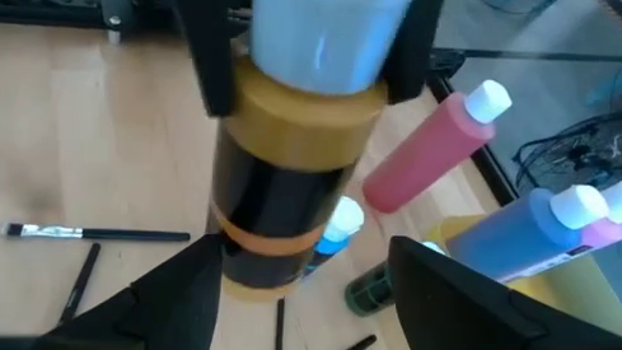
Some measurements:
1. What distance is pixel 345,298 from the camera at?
approximately 36.7cm
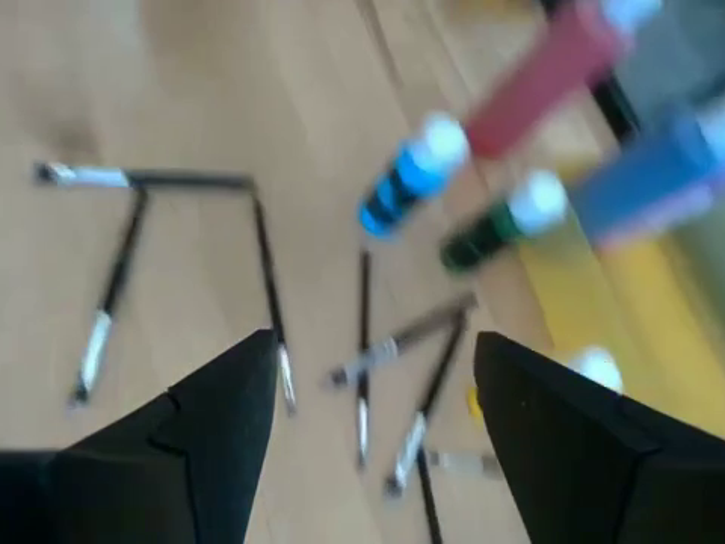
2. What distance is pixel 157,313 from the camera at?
approximately 28.0cm
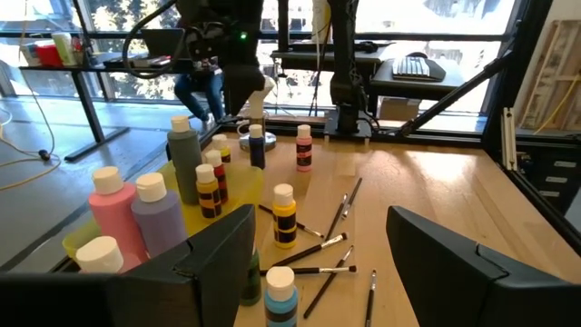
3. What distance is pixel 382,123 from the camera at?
approximately 87.9cm
